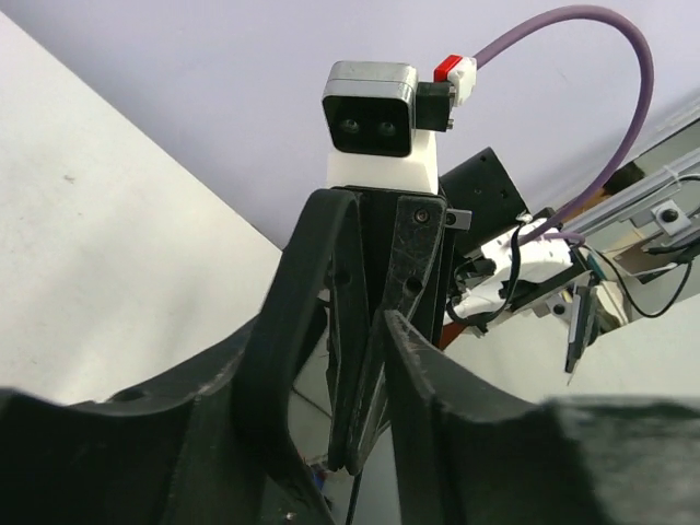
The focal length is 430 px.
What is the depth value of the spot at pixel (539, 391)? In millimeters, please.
2448
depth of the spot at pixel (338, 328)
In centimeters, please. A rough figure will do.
18
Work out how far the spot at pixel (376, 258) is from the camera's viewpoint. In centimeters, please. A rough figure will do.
21
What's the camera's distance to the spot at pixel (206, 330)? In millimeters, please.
561
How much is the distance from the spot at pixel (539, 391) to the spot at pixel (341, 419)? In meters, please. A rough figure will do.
2.61
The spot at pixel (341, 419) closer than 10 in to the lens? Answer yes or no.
yes
